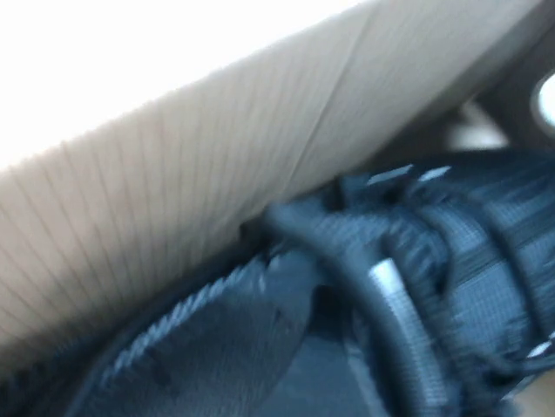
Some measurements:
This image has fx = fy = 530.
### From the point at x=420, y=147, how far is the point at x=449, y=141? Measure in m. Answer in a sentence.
A string stretched from the point at x=420, y=147 to the point at x=449, y=141 would measure 0.017 m.

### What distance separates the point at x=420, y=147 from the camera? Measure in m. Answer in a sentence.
The point at x=420, y=147 lies at roughly 0.222 m from the camera.

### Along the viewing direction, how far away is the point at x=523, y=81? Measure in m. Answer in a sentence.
In camera coordinates, the point at x=523, y=81 has a depth of 0.204 m.

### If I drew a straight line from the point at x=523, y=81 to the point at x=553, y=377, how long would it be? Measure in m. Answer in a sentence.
Going straight from the point at x=523, y=81 to the point at x=553, y=377 covers 0.125 m.

